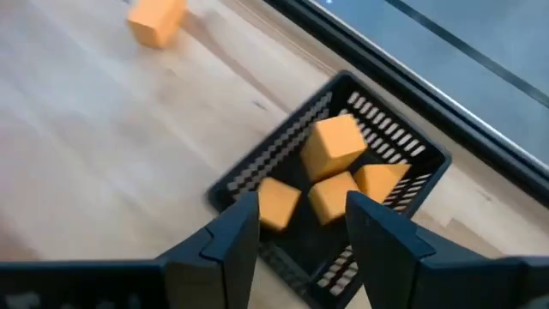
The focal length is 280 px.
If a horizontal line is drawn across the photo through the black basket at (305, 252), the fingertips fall above it.
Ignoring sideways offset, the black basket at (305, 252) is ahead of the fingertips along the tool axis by 9.2 centimeters.
